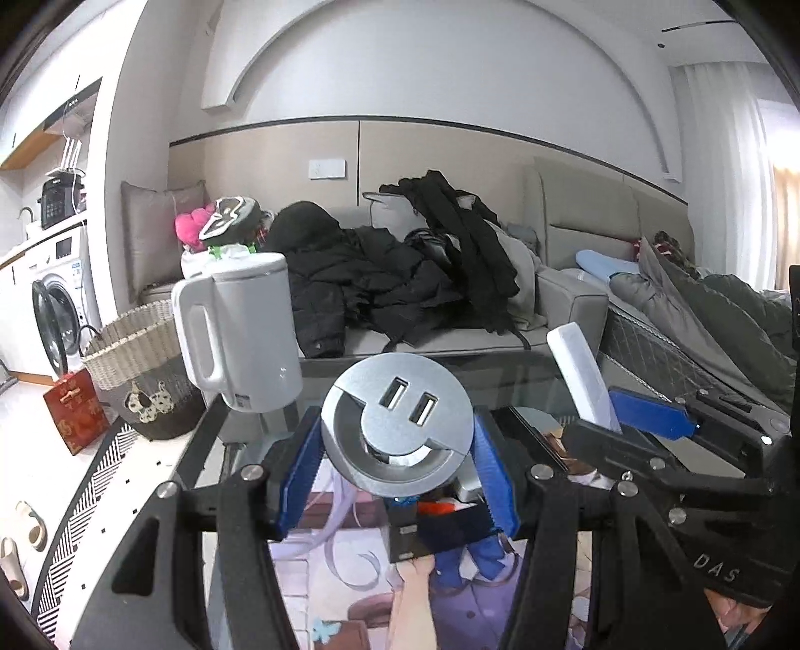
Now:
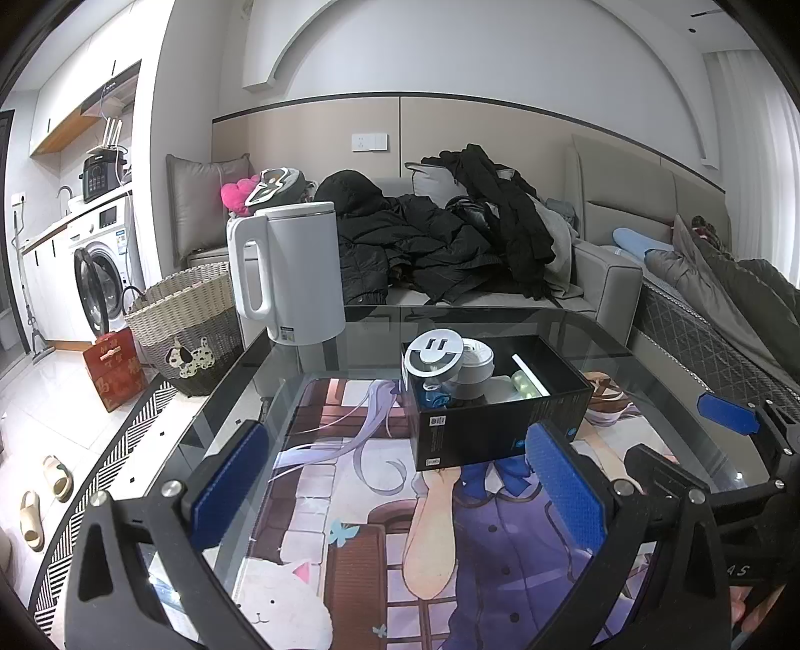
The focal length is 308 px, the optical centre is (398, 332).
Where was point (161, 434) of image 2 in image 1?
[127, 482]
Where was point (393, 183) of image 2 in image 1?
[350, 213]
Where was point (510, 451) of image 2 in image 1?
[483, 534]
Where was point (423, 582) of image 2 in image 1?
out of view
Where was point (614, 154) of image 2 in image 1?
[577, 175]
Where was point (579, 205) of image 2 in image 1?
[541, 229]
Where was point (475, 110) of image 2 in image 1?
[436, 134]
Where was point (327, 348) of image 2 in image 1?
[285, 416]
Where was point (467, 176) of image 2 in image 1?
[427, 206]
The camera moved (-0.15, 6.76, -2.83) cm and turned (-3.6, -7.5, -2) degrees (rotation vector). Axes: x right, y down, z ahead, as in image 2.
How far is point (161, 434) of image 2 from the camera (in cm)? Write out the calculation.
In image 1: (127, 482)
Lens distortion: too large to triangulate
Depth ≈ 77.1 cm
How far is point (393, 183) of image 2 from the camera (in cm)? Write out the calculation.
In image 1: (350, 213)
Lens distortion: too large to triangulate
Depth ≈ 126.3 cm
